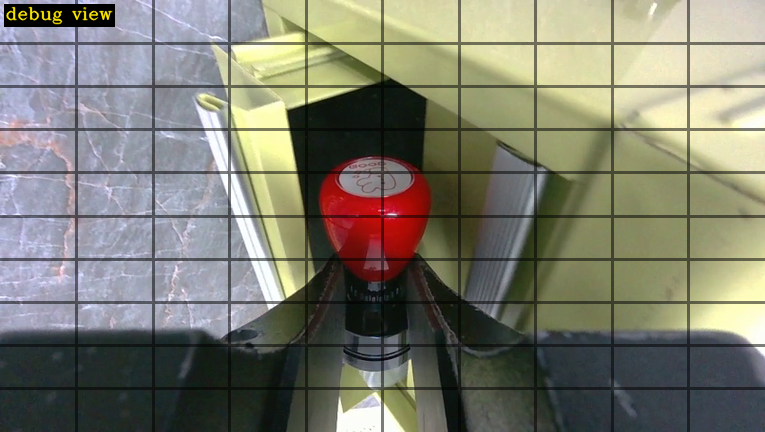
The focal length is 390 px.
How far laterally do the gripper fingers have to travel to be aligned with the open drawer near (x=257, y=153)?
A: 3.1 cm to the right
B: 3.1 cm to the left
B

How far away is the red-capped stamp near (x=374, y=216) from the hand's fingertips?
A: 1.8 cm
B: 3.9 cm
B

